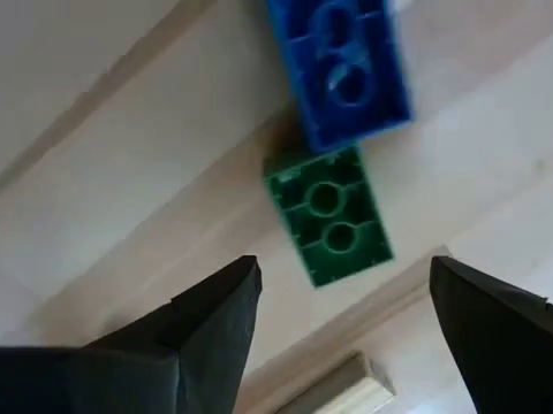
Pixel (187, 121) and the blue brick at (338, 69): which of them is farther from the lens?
Pixel (187, 121).

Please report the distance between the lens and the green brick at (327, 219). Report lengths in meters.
About 0.124 m.

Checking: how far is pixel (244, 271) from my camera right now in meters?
About 0.095 m.

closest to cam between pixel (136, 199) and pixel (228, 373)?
Pixel (228, 373).

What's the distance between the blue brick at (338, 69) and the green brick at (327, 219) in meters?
About 0.047 m.

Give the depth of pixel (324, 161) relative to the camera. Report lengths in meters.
About 0.117 m.

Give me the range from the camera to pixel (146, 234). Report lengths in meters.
About 0.148 m.

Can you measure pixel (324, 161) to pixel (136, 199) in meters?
About 0.071 m.

